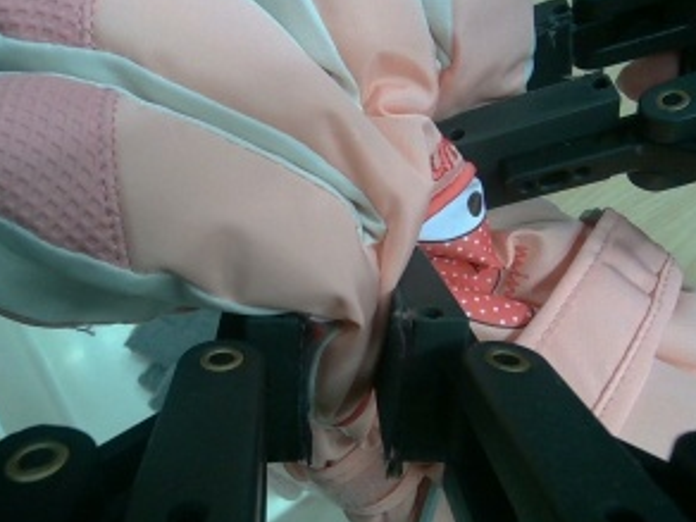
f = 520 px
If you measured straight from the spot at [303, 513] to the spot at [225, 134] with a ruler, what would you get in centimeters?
~27.4cm.
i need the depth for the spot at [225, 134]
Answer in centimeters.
~7.3cm.
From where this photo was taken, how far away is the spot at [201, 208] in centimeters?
~7.1cm.
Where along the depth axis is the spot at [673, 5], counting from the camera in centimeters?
~13.0cm.
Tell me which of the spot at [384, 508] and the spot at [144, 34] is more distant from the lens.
The spot at [384, 508].
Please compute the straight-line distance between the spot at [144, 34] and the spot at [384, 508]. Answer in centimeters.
~9.4cm.
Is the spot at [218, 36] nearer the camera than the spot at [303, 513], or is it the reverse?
The spot at [218, 36].
